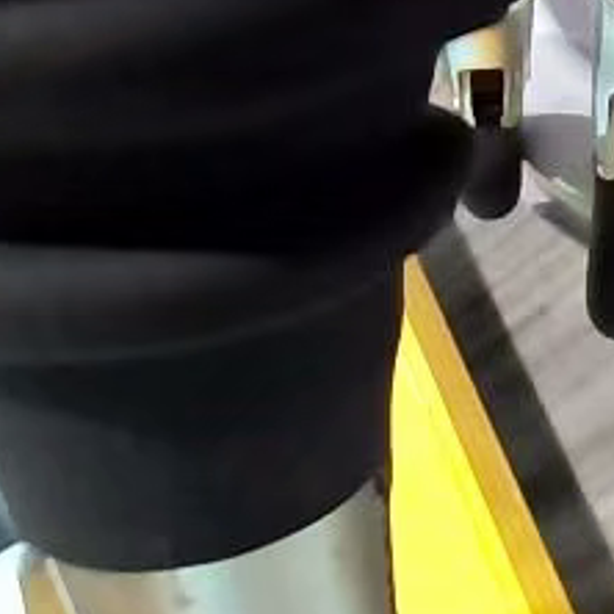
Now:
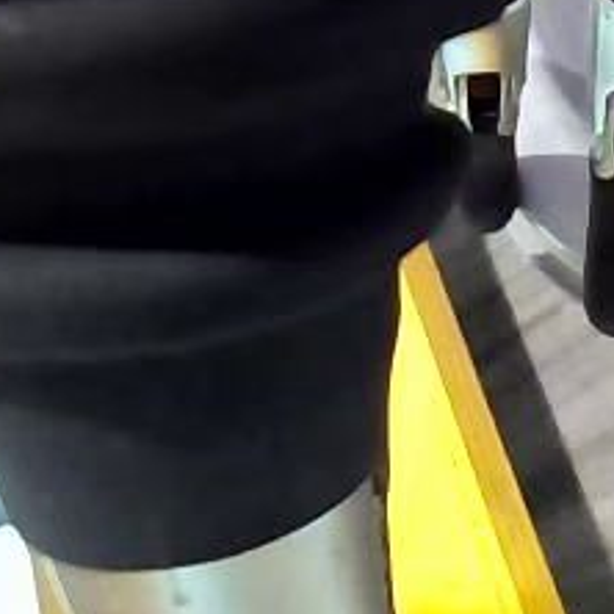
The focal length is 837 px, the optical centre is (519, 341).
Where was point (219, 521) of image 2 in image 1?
on the gripper
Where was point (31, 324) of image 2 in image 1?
on the gripper
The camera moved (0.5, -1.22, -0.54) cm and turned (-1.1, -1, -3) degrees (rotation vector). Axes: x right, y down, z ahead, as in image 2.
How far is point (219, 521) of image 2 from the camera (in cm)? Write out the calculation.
Same point in image 1: it moves with the camera, so can't triangulate
Depth ≈ 6.3 cm
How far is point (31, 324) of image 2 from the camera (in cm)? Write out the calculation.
Same point in image 1: it moves with the camera, so can't triangulate
Depth ≈ 5.0 cm
